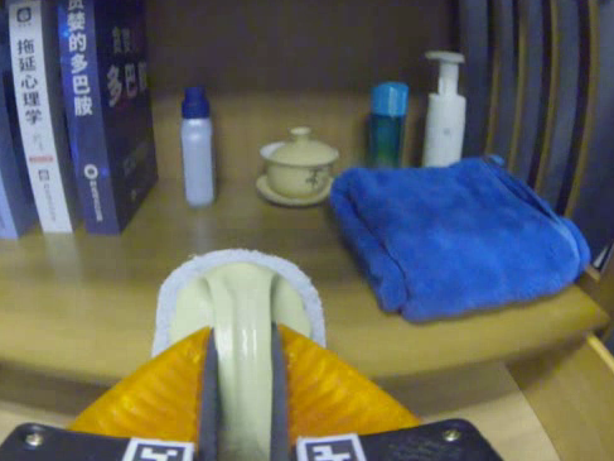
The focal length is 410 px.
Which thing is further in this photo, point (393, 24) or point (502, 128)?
point (393, 24)

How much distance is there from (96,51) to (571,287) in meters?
0.462

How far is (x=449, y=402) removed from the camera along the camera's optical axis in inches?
13.28

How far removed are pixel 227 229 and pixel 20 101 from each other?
0.244 m

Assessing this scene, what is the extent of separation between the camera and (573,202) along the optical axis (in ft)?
0.997

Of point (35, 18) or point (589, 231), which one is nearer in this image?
point (35, 18)

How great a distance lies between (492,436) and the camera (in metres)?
0.295

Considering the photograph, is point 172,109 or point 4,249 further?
point 172,109

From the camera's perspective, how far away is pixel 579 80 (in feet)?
0.857

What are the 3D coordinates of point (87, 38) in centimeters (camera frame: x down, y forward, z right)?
(-18.2, 27.6, -18.2)

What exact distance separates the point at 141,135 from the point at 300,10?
257mm

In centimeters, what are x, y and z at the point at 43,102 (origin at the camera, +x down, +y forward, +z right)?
(-12.6, 29.8, -23.5)

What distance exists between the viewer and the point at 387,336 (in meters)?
0.259

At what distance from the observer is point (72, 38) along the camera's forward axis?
27.2cm

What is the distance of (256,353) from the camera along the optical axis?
0.428ft

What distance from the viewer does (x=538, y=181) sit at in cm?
34.0

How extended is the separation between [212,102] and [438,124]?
271mm

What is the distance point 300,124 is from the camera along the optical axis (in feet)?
1.635

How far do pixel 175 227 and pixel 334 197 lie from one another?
0.511 feet

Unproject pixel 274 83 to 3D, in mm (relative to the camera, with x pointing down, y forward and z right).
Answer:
(-202, 469, -37)

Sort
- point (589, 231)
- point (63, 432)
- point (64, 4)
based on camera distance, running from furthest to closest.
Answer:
point (589, 231)
point (64, 4)
point (63, 432)

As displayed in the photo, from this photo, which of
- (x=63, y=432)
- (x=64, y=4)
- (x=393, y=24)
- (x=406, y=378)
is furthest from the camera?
(x=393, y=24)

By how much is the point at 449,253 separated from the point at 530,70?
0.234m
